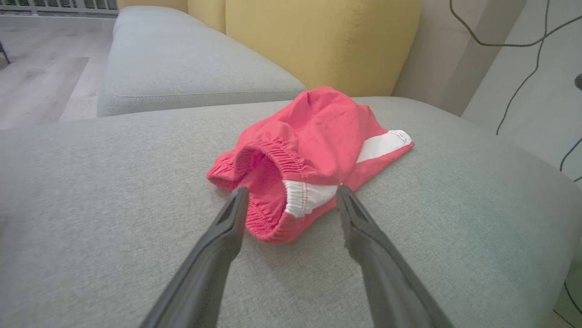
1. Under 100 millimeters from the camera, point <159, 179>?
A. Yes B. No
B
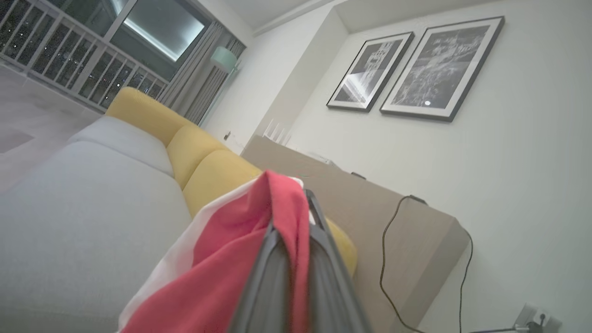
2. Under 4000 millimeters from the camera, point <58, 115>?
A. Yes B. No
A
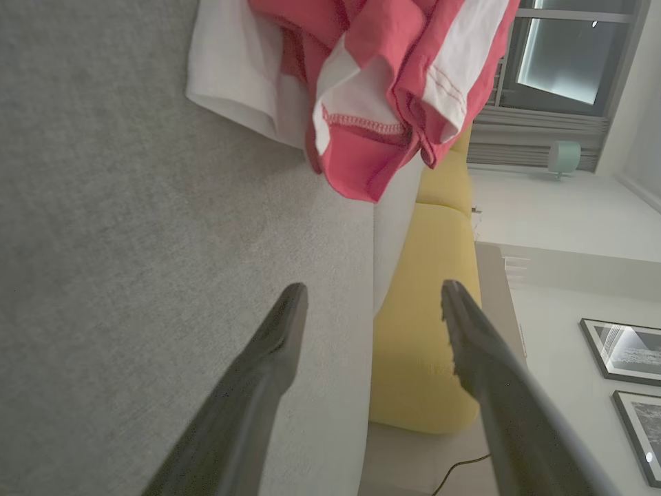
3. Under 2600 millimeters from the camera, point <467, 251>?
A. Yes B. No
A
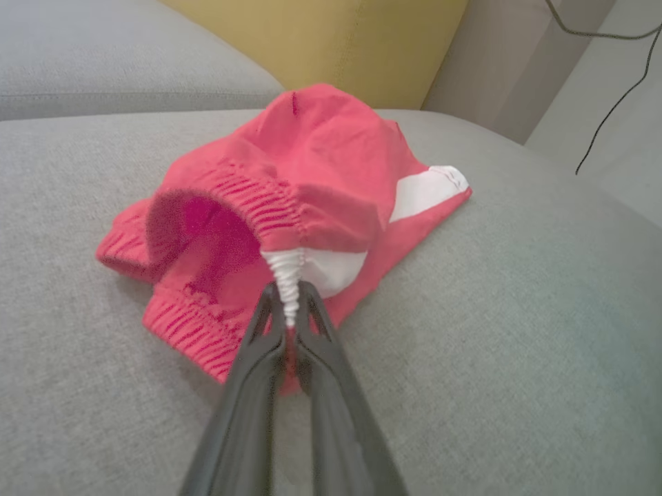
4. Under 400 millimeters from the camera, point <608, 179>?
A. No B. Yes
A
